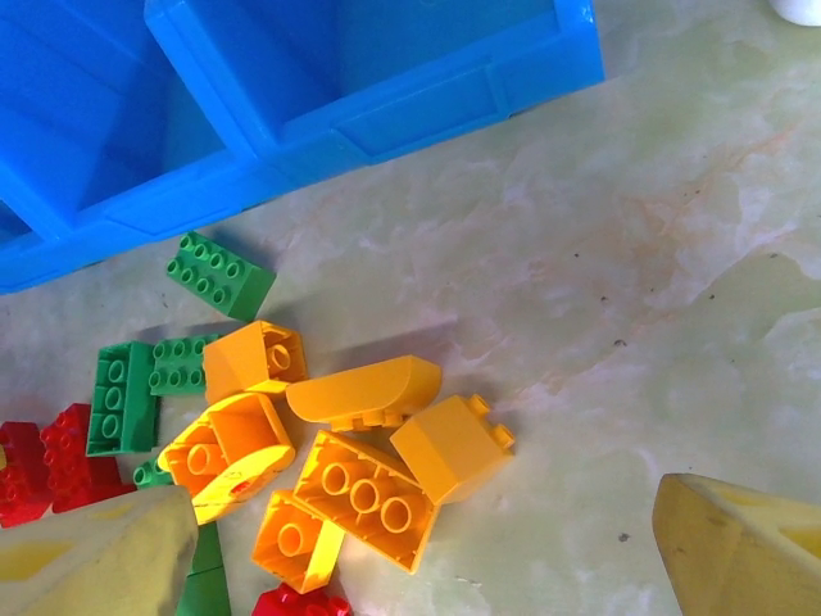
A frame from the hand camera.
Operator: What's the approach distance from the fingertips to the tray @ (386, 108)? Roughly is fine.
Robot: 16 centimetres.
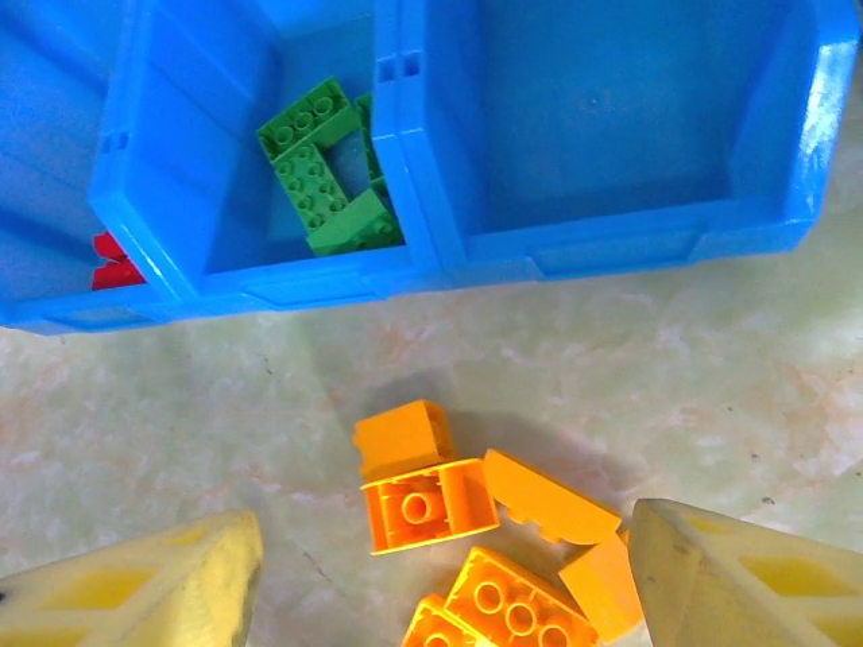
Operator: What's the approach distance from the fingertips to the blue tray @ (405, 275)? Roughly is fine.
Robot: 17 centimetres.
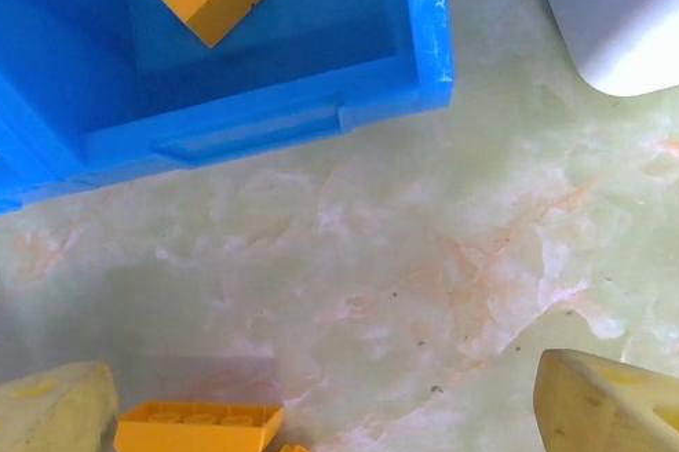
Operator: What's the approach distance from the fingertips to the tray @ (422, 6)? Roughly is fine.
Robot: 10 centimetres.
